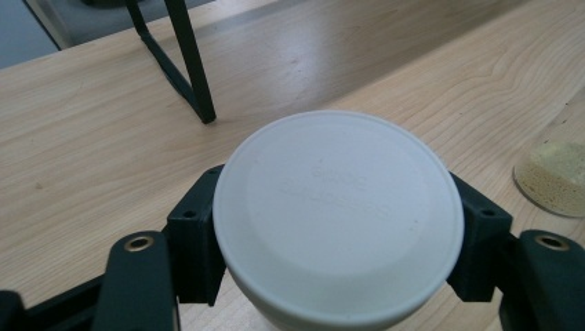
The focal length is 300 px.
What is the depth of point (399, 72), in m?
0.45
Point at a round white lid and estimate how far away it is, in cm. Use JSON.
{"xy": [338, 213], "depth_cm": 7.8}
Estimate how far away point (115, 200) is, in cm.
31.7
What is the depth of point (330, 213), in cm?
7.8
